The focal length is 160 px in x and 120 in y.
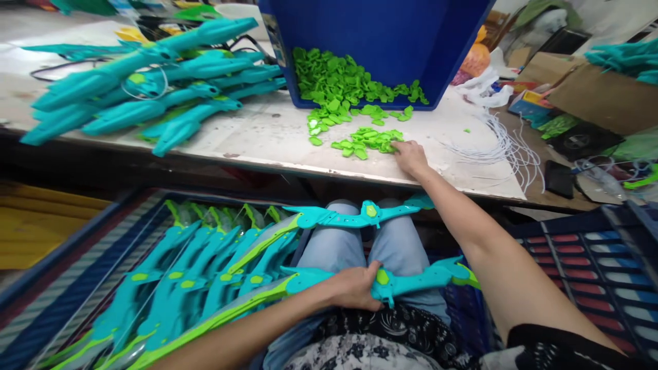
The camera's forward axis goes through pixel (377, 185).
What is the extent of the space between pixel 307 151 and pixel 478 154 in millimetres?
481

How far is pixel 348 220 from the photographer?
1.334 feet

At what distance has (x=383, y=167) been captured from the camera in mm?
406

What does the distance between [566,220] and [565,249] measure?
0.333 feet

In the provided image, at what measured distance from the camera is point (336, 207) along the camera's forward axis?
0.460m

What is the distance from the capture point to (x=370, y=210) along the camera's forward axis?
16.38 inches

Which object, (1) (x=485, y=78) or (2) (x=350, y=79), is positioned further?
(1) (x=485, y=78)

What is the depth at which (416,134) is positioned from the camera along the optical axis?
50.7cm

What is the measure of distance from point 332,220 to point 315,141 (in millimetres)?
269

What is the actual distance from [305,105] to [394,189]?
0.860 metres

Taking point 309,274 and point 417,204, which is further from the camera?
point 417,204

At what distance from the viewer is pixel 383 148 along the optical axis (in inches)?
16.82

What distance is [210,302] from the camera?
49.8 centimetres

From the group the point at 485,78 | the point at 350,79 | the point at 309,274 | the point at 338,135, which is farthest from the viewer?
the point at 485,78

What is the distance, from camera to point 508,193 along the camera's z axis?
0.419m

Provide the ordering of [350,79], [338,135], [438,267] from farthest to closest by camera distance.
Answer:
1. [350,79]
2. [338,135]
3. [438,267]

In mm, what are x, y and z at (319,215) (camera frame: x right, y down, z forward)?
(-142, 98, 402)

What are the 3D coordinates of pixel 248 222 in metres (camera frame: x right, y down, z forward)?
(-0.545, 0.210, 0.692)

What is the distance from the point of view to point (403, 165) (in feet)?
1.247

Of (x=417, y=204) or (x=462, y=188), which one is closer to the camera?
(x=462, y=188)

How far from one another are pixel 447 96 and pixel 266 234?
0.884 metres

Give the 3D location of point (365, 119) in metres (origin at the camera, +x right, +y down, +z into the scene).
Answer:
(-0.034, -0.268, 0.504)

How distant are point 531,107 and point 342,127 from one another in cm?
73.7
